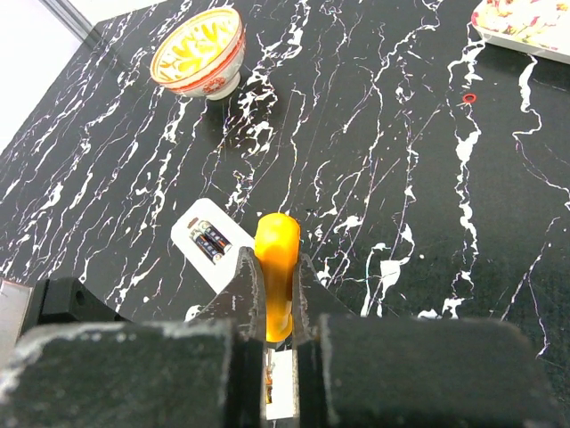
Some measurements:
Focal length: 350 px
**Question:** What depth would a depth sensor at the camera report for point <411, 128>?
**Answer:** From the lens, point <411, 128> is about 28.0 centimetres away.

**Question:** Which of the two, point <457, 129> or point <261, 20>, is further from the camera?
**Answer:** Of point <457, 129> and point <261, 20>, the one sitting further away is point <261, 20>.

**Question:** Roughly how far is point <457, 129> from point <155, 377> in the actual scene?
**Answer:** The actual distance between point <457, 129> and point <155, 377> is close to 28.2 centimetres.

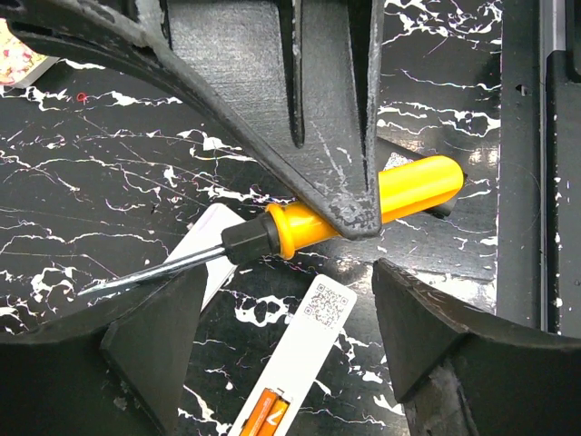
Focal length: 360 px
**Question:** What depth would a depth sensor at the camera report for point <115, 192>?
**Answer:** From the lens, point <115, 192> is about 32.8 centimetres away.

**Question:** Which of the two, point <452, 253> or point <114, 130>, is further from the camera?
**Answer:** Of point <452, 253> and point <114, 130>, the one sitting further away is point <114, 130>.

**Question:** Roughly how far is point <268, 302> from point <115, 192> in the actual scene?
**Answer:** The actual distance between point <268, 302> and point <115, 192> is close to 17.7 centimetres.

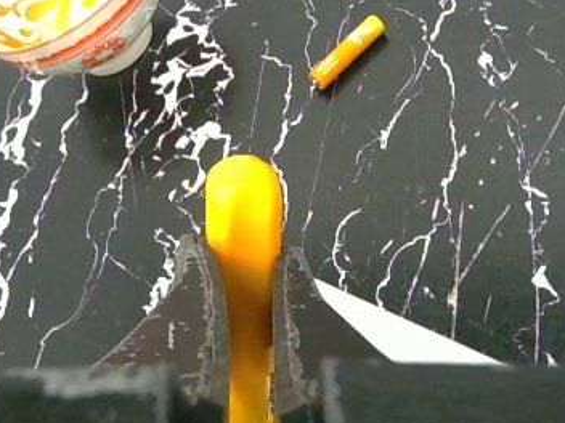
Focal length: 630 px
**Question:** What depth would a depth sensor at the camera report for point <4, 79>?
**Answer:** From the lens, point <4, 79> is about 39.9 centimetres away.

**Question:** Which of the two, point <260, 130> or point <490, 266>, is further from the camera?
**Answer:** Of point <260, 130> and point <490, 266>, the one sitting further away is point <260, 130>.

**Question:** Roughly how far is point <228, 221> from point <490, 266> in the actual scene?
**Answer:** The actual distance between point <228, 221> and point <490, 266> is close to 13.5 centimetres.

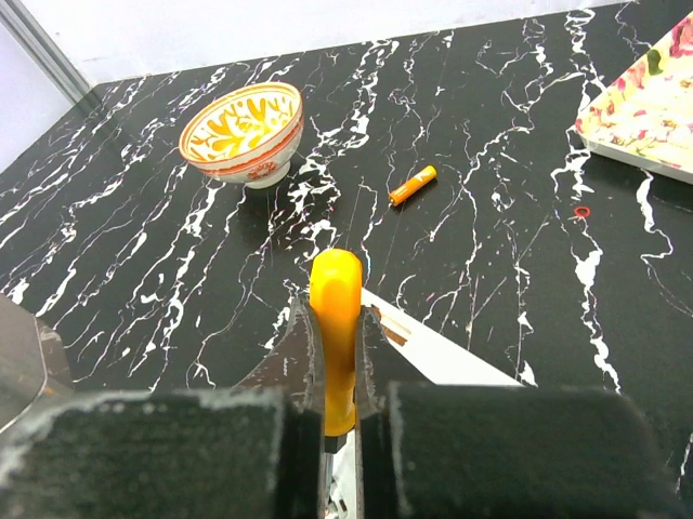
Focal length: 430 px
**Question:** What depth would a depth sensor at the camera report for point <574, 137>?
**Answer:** From the lens, point <574, 137> is about 32.6 centimetres away.

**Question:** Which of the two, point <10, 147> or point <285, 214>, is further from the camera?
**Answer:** Of point <10, 147> and point <285, 214>, the one sitting further away is point <10, 147>.

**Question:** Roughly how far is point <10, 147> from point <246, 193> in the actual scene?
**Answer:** The actual distance between point <10, 147> and point <246, 193> is close to 47.9 centimetres.

